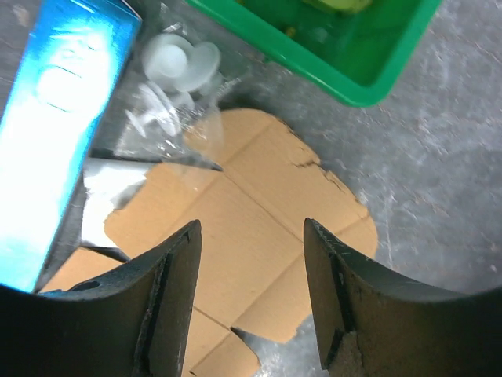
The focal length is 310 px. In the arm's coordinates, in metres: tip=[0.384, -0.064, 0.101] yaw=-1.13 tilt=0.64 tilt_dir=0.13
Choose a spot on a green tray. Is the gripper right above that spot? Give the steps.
Green tray: pixel (354, 55)
Going straight down, the gripper lands at: (227, 187)
Error right in the image ≈ 0.082 m
Error up in the image ≈ 0.090 m
Image right, in the arm's axes = (cos(yaw), sin(yaw)) = (cos(-1.13), sin(-1.13)) = (0.427, -0.904)
Image up, in the arm's axes = (-sin(yaw), cos(yaw)) = (0.904, 0.427)
Move = error right × image right + error up × image up = 0.082 × (0.427, -0.904) + 0.090 × (0.904, 0.427) = (0.116, -0.036) m
New position = tip + move = (0.384, -0.064) + (0.116, -0.036) = (0.500, -0.100) m
Length of the move = √(0.116² + (-0.036)²) = 0.121 m
Lined up (within 0.02 m)? 0.121 ≥ 0.02, so no
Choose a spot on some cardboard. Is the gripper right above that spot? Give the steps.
Cardboard: pixel (252, 207)
Going straight down, the gripper lands at: (227, 187)
Error right in the image ≈ 0.019 m
Error up in the image ≈ -0.019 m
Image right, in the arm's axes = (cos(yaw), sin(yaw)) = (cos(-1.13), sin(-1.13)) = (0.427, -0.904)
Image up, in the arm's axes = (-sin(yaw), cos(yaw)) = (0.904, 0.427)
Move = error right × image right + error up × image up = 0.019 × (0.427, -0.904) + (-0.019) × (0.904, 0.427) = (-0.009, -0.025) m
New position = tip + move = (0.384, -0.064) + (-0.009, -0.025) = (0.375, -0.089) m
Length of the move = √((-0.009)² + (-0.025)²) = 0.027 m
Lined up (within 0.02 m)? 0.027 ≥ 0.02, so no
